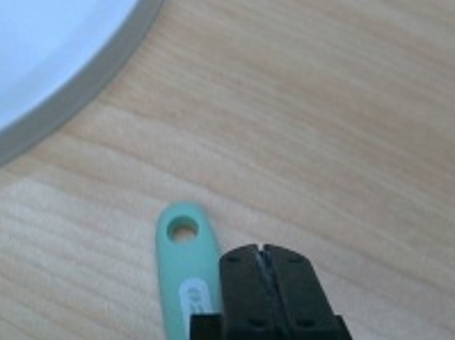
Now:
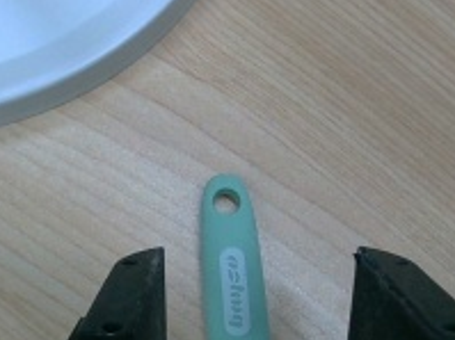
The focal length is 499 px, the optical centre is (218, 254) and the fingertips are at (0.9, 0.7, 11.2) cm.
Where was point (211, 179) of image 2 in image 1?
[164, 210]
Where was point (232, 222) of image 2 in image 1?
[190, 251]
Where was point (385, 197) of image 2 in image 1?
[370, 203]
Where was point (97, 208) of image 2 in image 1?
[45, 262]
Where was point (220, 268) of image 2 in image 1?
[181, 303]
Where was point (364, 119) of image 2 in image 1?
[331, 126]
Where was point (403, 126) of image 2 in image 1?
[376, 126]
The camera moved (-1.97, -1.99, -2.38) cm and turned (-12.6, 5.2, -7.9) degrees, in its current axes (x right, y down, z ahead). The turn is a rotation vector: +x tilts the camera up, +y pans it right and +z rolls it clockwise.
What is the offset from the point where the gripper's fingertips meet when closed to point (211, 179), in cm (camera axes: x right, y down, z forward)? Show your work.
In image 1: (164, 210)
Lens distortion: small
With the camera's turn undone = (164, 210) rotated by (12.6, -5.2, 7.9) degrees = (129, 83)
Disparity in y = 83 - 179 = -96 px
Pixels from centre = 83 - 254 = -171 px
Depth = (focal length × move down - pixels from centre × move ahead) / disparity = (499 × (-1.99) - (-171) × (-2.38)) / (-96) = (-993.01 - 406.98) / (-96) = -1399.99 / (-96) = 14.6 cm
Right of the camera = (x - centre x) × depth / focal length = (211 - 218) × 14.6 / 499 = -0.2 cm
Down from the camera = (y - centre y) × depth / focal length = (179 - 254) × 14.6 / 499 = -2.2 cm
Offset = (right, down, depth) - fingertips = (-0.2, -2.2, 14.6) - (0.9, 0.7, 11.2) = (-1.1, -2.9, 3.4) cm
Between the fingers? no
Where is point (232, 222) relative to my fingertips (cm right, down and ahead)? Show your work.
In image 1: (190, 251)
Lens distortion: small
With the camera's turn undone = (190, 251) rotated by (12.6, -5.2, 7.9) degrees = (151, 132)
Disparity in y = 132 - 222 = -90 px
Pixels from centre = 132 - 254 = -122 px
Depth = (focal length × move down - pixels from centre × move ahead) / disparity = (499 × (-1.99) - (-122) × (-2.38)) / (-90) = (-993.01 - 290.36) / (-90) = -1283.37 / (-90) = 14.3 cm
Right of the camera = (x - centre x) × depth / focal length = (232 - 218) × 14.3 / 499 = 0.4 cm
Down from the camera = (y - centre y) × depth / focal length = (222 - 254) × 14.3 / 499 = -0.9 cm
Offset = (right, down, depth) - fingertips = (0.4, -0.9, 14.3) - (0.9, 0.7, 11.2) = (-0.5, -1.6, 3.1) cm
Between the fingers? no
